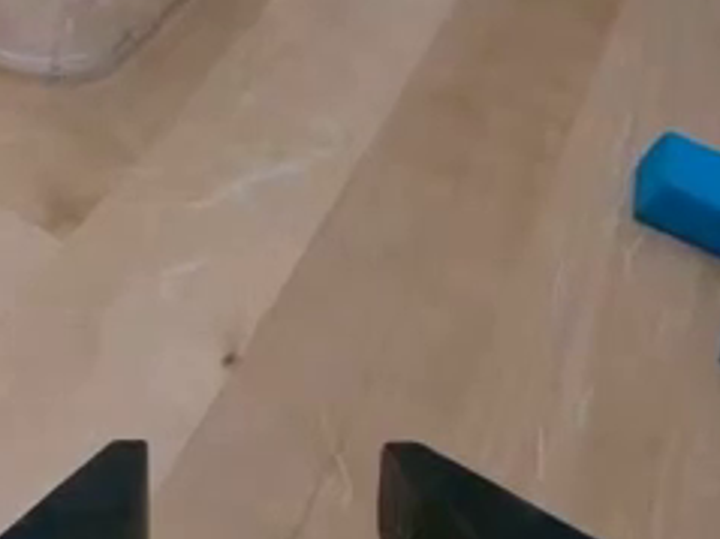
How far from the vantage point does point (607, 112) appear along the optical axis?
313mm

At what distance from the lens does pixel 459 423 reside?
0.221 metres

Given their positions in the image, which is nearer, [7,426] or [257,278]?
[7,426]

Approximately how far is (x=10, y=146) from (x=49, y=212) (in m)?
0.021

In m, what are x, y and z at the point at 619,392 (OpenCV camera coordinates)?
(0.059, 0.030, 0.245)

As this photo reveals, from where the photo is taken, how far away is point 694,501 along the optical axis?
23.2cm

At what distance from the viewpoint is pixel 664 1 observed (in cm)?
36.5

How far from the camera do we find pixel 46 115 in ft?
0.759

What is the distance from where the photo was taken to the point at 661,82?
0.333 meters

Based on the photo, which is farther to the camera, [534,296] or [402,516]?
[534,296]

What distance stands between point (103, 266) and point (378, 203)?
2.99 inches

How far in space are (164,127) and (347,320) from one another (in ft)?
0.222

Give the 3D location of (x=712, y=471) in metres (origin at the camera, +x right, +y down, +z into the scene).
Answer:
(0.079, 0.047, 0.240)

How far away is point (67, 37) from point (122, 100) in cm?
2.4

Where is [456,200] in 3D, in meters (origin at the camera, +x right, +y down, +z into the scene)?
(0.024, -0.018, 0.266)

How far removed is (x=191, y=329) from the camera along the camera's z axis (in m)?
0.209

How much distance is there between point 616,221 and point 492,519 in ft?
0.683

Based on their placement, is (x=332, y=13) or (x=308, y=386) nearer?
(x=308, y=386)

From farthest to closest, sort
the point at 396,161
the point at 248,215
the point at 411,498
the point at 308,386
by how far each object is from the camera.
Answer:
the point at 396,161 → the point at 248,215 → the point at 308,386 → the point at 411,498

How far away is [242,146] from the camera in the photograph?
24.9 cm

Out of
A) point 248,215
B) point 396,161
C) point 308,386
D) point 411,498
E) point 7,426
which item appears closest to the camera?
point 411,498

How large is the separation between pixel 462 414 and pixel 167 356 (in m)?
0.067

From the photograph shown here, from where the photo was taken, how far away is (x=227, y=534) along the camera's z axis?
0.184 meters
